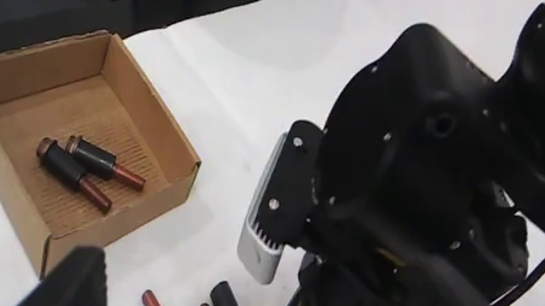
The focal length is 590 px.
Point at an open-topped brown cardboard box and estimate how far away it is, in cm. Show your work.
Pixel: (29, 80)
Edges: (33, 47), (126, 234)
Apparent size = √((126 - 33)² + (234 - 47)²) = 209 px
Real size ≈ 16.3 cm
Depth = focal length · real size / apparent size = 590 · 16.3 / 209 = 46.0 cm
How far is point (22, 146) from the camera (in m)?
0.454
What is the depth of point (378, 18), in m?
0.715
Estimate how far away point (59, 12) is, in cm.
57.4
